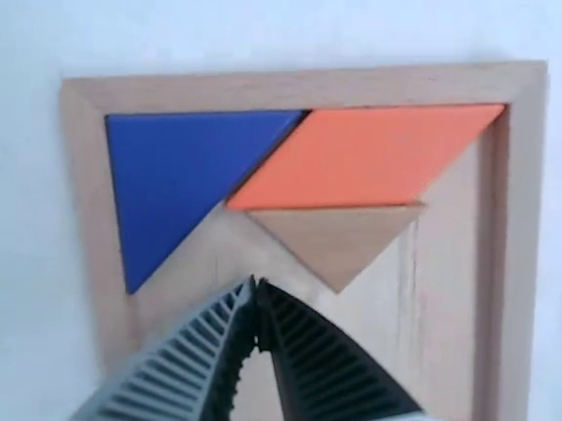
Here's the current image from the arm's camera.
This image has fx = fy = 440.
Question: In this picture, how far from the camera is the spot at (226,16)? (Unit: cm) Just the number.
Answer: 11.1

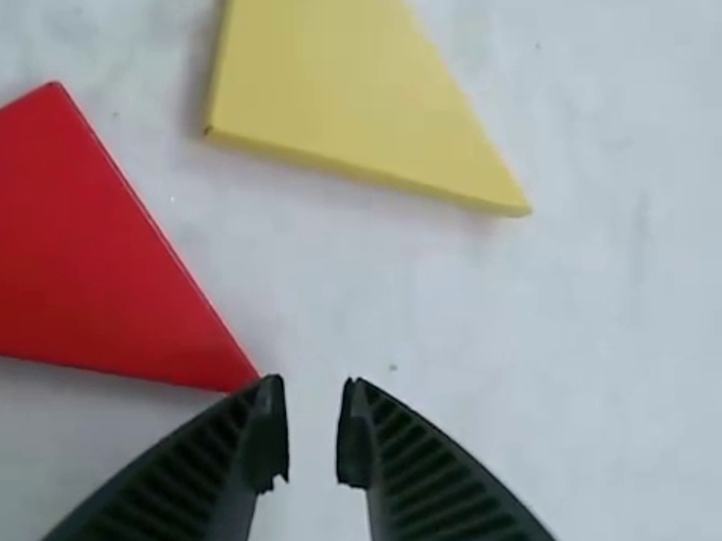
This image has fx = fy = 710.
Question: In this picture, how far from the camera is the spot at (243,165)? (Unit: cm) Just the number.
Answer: 14.4

